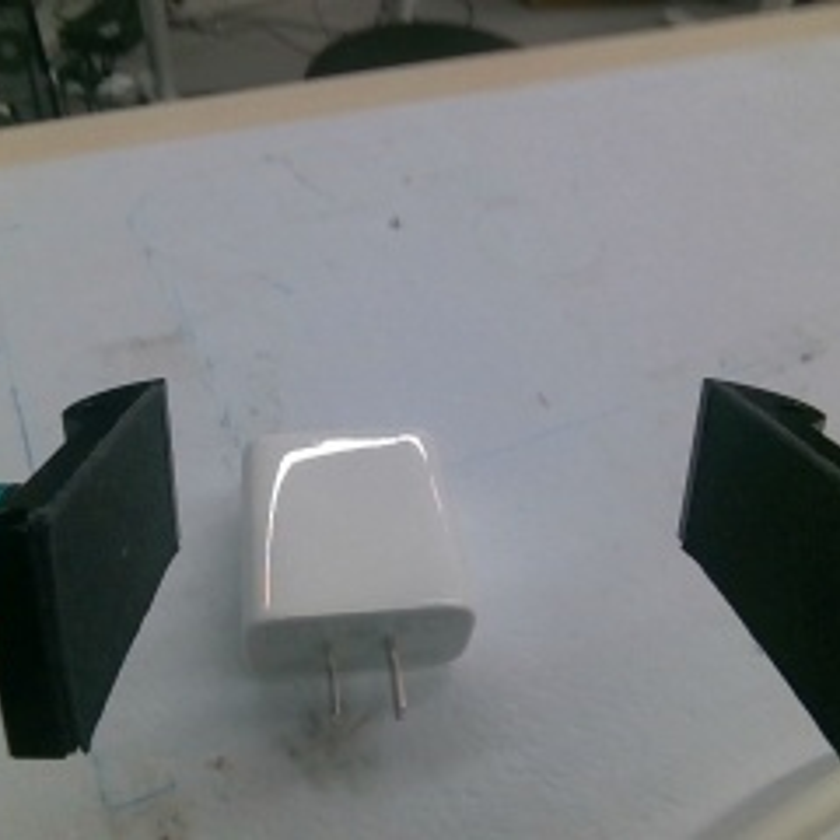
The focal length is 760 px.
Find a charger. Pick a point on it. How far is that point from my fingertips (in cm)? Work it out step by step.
Where the fingertips would meet: at (429, 470), depth ≈ 11.4 cm
Charger: at (358, 554), depth ≈ 16.2 cm
Ahead = object depth − fingertip depth = 16.2 − 11.4 = 4.8 cm
Right of the fingertips ≈ -1.1 cm
Down from the fingertips ≈ 2.1 cm
Total distance = √(ahead² + right² + down²) = √(4.8² + (-1.1)² + 2.1²) = 5.4 cm
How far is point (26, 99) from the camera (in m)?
1.405
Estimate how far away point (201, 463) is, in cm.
20.9
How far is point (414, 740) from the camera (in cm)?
16.0
